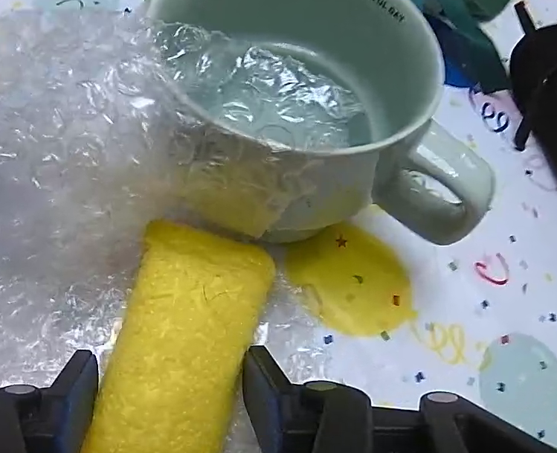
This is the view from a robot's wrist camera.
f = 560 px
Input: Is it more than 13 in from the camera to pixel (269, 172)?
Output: No.
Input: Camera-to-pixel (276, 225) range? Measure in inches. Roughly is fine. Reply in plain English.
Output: I'd say 7 in.
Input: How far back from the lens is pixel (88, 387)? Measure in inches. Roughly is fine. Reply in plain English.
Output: Maybe 5 in.
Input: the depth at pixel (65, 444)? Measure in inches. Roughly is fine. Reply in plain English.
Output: About 4 in.
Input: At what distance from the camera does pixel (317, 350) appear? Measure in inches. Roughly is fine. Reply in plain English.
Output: Roughly 7 in from the viewpoint.
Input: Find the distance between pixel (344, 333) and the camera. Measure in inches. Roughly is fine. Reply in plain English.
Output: Roughly 8 in from the viewpoint.
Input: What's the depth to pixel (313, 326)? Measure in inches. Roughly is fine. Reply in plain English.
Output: Approximately 8 in.
